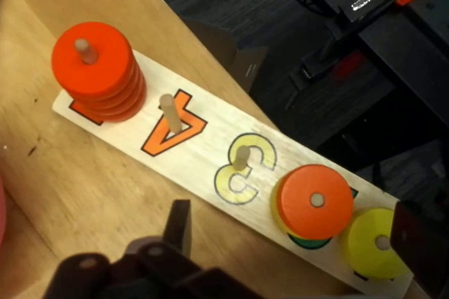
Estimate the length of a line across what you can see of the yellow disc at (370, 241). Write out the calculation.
Real size: about 3.4 cm
Endpoints: (363, 210), (379, 279)
Size in pixels = sqrt((379 - 363)^2 + (279 - 210)^2) = 71 px
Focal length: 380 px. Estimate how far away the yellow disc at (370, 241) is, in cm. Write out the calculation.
Distance from the camera = focal length * real size / size in pixels = 380 * 3.4 / 71 = 18.2 cm
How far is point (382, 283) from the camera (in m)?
0.20
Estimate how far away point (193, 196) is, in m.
0.21
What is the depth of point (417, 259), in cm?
14.1
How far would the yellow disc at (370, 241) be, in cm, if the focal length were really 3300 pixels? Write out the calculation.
Distance from the camera = focal length * real size / size in pixels = 3300 * 3.4 / 71 = 158.0 cm
